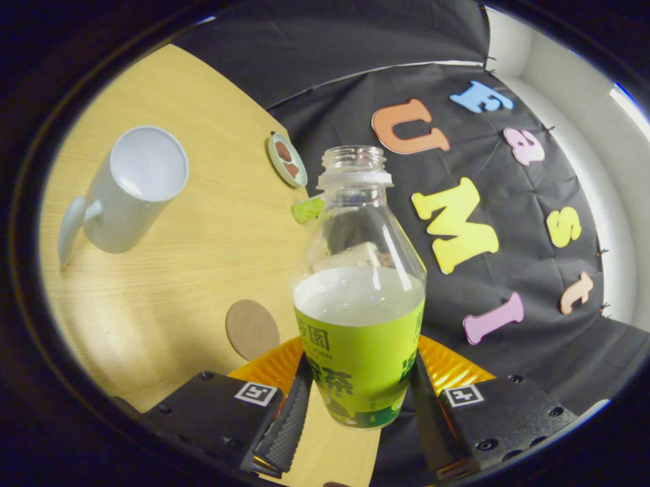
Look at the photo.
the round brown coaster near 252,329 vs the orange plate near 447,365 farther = The round brown coaster
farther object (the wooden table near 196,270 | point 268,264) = Point 268,264
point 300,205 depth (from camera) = 60.3cm
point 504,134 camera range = 59.4cm
